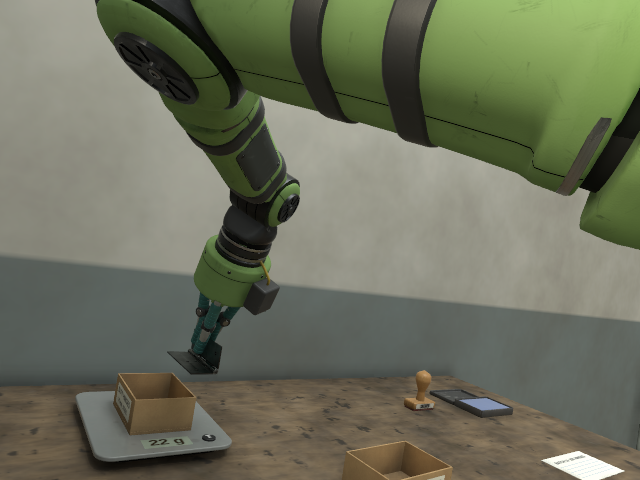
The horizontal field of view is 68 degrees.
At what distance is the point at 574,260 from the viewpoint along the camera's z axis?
162.7 centimetres

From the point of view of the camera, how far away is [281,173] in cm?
48.3

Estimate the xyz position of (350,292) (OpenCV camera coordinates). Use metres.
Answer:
(0.071, 0.122, 1.101)

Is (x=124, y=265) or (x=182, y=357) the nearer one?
(x=182, y=357)

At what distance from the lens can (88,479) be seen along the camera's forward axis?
0.52 meters

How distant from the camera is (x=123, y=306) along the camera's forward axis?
82.7 cm

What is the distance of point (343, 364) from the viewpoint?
110.5 centimetres

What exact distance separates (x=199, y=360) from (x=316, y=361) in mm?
479

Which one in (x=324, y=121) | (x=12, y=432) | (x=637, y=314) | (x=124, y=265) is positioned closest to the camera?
(x=12, y=432)

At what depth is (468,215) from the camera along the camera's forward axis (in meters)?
1.31

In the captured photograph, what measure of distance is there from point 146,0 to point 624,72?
0.656 feet

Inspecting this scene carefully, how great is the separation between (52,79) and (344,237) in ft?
2.08

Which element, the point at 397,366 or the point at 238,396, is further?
the point at 397,366

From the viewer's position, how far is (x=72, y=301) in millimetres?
783

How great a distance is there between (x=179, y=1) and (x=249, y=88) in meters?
0.05

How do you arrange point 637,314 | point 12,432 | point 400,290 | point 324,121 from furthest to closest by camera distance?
point 637,314
point 400,290
point 324,121
point 12,432

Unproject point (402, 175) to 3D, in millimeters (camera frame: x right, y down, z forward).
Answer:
(203, -159, 1164)

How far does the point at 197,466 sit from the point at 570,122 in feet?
1.92

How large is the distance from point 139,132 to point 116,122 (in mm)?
39

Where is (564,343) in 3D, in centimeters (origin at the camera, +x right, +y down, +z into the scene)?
(84.2, 35.7, 163.0)

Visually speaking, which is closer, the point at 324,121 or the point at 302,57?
the point at 302,57

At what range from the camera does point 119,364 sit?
0.83 metres

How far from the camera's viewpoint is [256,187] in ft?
1.51
